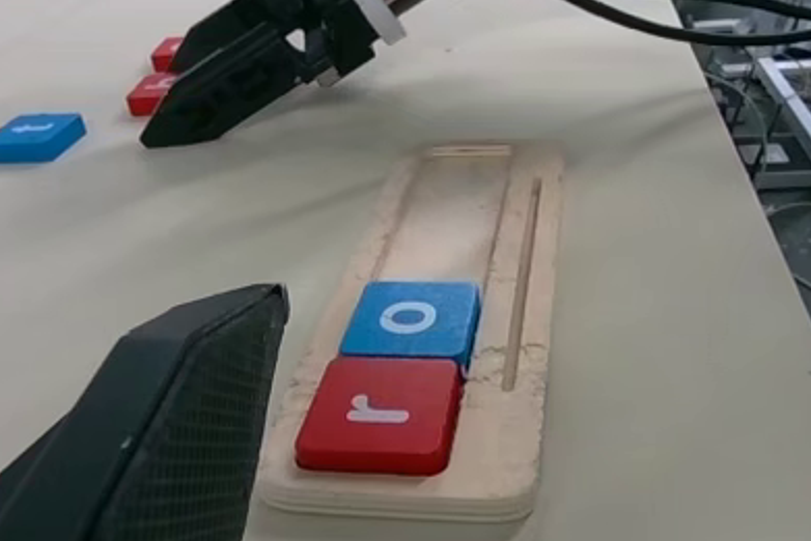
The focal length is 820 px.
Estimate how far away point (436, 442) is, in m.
0.165
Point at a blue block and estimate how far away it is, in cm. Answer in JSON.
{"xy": [405, 318], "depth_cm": 20.0}
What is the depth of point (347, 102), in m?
0.364
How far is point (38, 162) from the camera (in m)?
0.333
